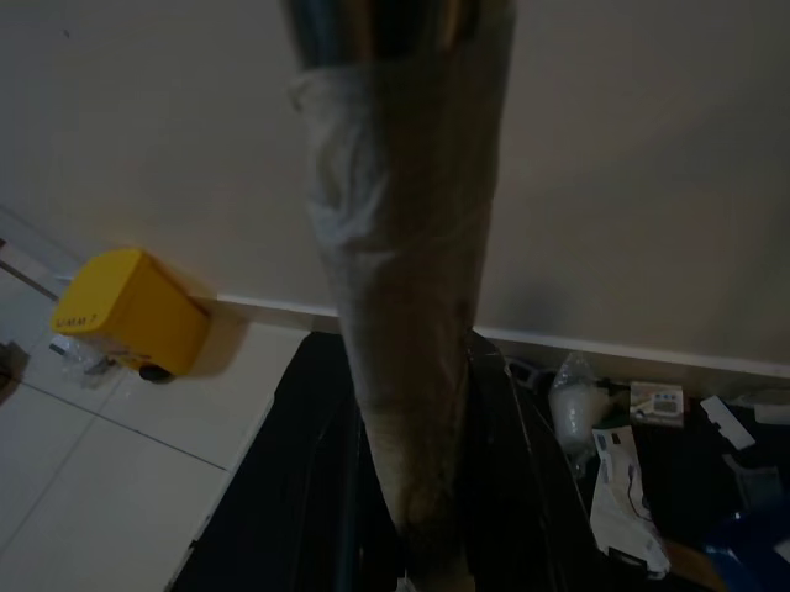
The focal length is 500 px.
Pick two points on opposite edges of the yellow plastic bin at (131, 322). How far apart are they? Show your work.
Real span ≈ 22.1 cm
Edges: (114, 357), (158, 269)
Span in pixels = √((158 − 114)² + (357 − 269)²) = 98 px
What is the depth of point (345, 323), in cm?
6.2
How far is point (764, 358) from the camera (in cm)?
57.9
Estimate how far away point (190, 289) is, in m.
1.140
